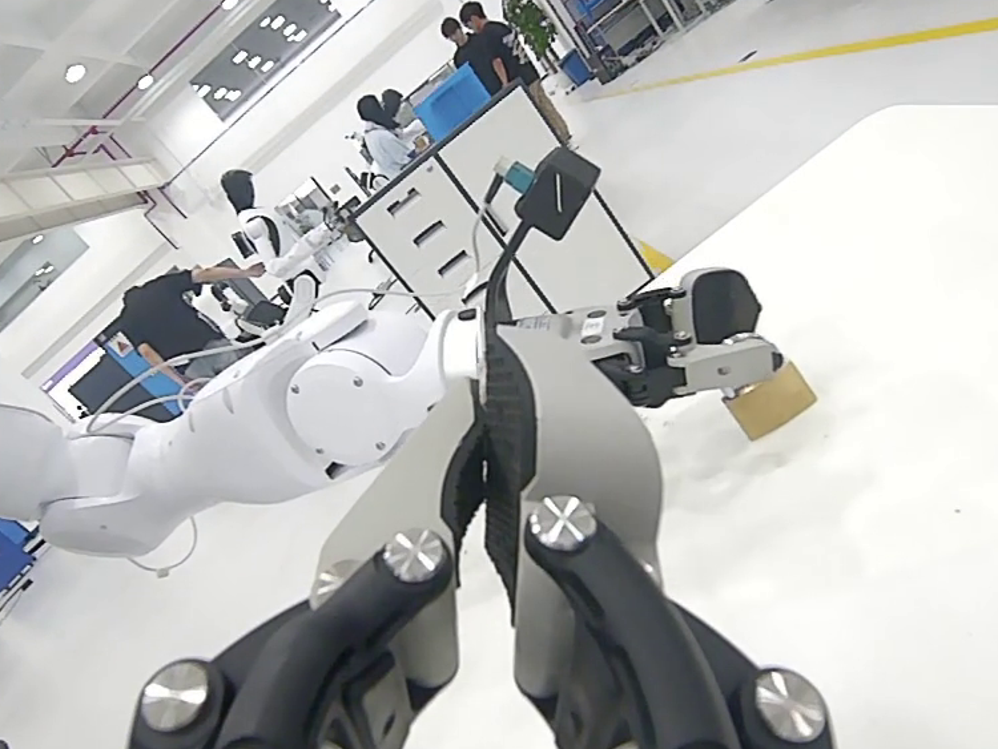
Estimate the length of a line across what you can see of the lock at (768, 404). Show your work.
Physical span ≈ 4.4 cm
Endpoints: (739, 424), (806, 380)
Span in pixels = √((806 − 739)² + (424 − 380)²) = 80 px
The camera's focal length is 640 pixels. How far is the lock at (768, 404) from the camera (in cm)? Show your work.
Depth = focal length × physical span / span in pixels = 640 × 4.4 / 80 = 35.2 cm
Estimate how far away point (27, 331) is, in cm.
525.8
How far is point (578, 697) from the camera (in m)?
0.084
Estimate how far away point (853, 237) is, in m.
0.469
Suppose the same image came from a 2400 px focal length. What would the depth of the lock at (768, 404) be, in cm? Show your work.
Depth = focal length × physical span / span in pixels = 2400 × 4.4 / 80 = 132.0 cm
